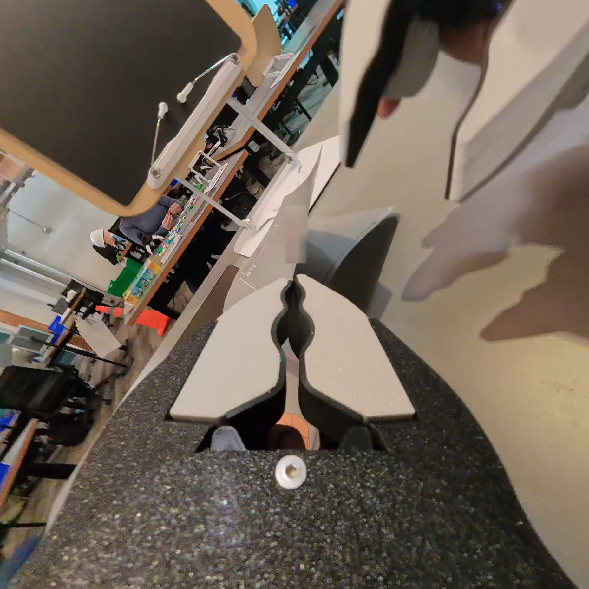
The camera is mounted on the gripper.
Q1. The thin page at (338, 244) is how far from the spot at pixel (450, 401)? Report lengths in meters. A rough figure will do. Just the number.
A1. 0.15

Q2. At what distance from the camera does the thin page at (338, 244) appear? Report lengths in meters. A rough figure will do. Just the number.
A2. 0.20

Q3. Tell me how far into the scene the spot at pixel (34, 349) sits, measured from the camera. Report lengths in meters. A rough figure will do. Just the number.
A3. 2.80

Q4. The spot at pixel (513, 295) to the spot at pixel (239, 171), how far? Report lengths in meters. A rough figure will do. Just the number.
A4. 4.16

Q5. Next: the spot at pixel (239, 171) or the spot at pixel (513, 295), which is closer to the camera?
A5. spot at pixel (513, 295)

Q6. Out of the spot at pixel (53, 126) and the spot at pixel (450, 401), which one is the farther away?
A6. spot at pixel (53, 126)

